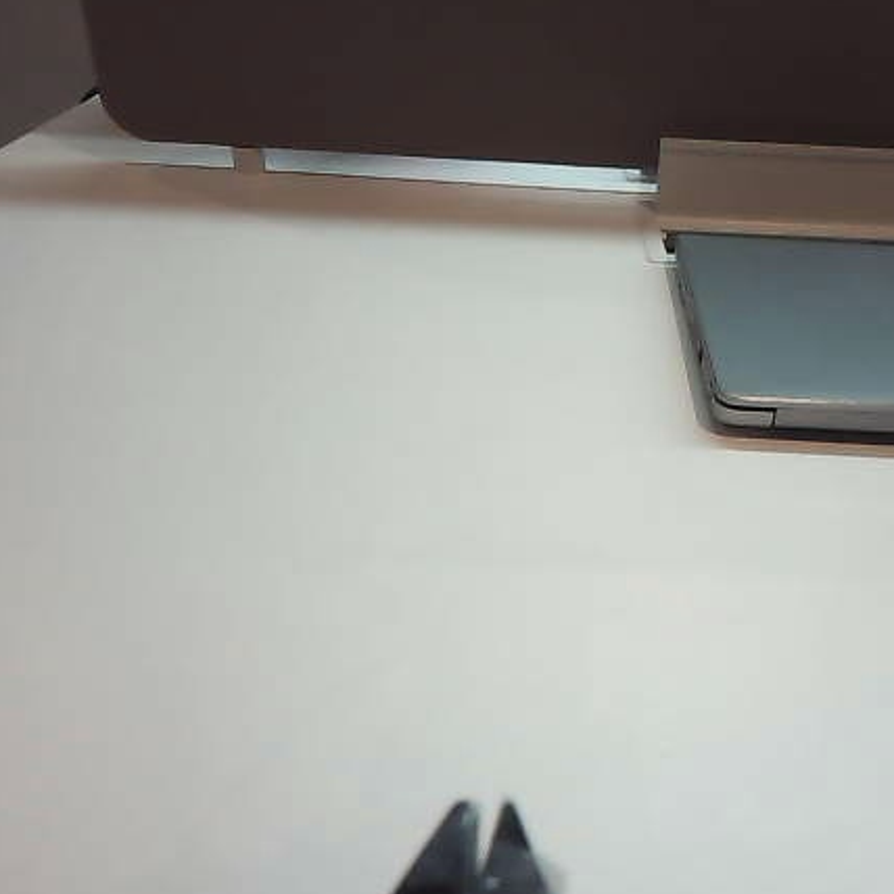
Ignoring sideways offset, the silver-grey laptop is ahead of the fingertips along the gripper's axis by 0.406 meters.
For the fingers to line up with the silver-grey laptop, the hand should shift 0.158 meters right.
